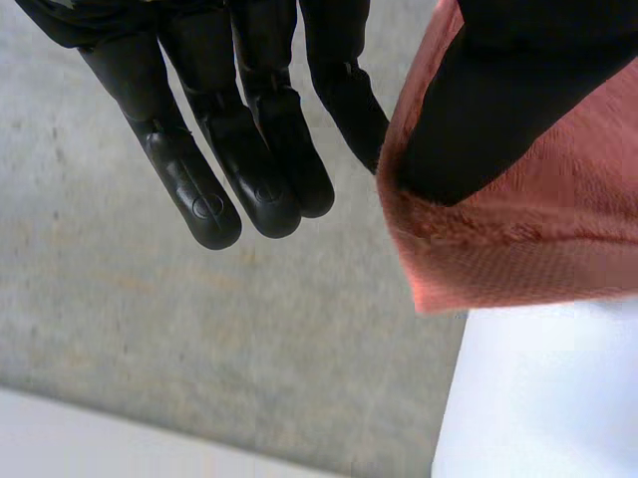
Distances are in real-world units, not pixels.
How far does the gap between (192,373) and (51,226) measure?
348mm

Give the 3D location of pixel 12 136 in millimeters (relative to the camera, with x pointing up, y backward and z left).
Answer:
(182, -667, 529)

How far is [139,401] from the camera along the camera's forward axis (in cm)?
64.7

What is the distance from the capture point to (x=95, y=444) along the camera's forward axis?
0.620 meters

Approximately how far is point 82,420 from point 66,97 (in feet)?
1.809

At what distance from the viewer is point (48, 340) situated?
0.642 meters

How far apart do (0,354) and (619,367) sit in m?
0.852

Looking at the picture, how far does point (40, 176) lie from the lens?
665 mm

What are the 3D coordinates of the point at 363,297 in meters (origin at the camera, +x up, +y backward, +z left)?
(-0.098, -0.698, -0.077)

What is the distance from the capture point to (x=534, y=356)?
1.625 feet

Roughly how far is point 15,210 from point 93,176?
0.451 feet

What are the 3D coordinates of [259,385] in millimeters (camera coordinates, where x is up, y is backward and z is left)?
(-246, -668, 103)

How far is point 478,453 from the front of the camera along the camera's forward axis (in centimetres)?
55.5

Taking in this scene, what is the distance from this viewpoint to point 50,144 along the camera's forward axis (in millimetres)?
672

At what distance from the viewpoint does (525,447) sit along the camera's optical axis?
463 millimetres

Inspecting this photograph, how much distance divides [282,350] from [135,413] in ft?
0.865

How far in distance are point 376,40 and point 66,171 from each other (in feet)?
2.007

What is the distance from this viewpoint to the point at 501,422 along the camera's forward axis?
0.521m
